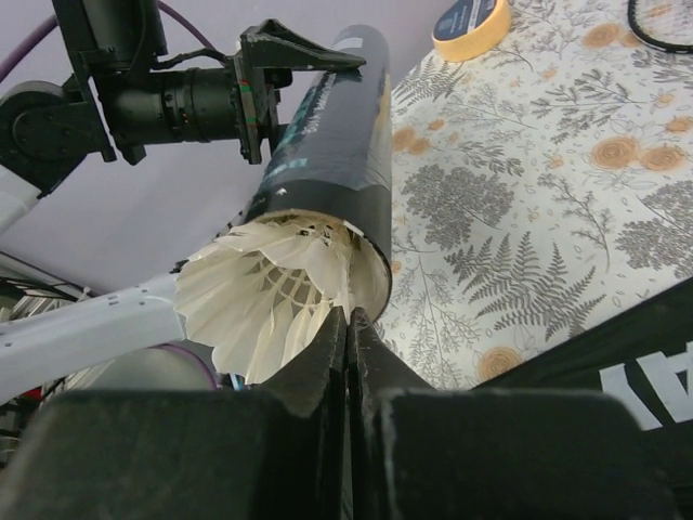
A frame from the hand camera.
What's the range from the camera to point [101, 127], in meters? Roughly 0.312 m.
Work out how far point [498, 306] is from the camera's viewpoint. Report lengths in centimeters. Roughly 39.6 cm.
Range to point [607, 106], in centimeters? Roughly 43.5 cm.
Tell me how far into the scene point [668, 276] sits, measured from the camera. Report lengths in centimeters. Roughly 32.7 cm.
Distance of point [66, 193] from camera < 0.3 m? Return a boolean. False
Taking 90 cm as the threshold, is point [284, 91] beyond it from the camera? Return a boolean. False
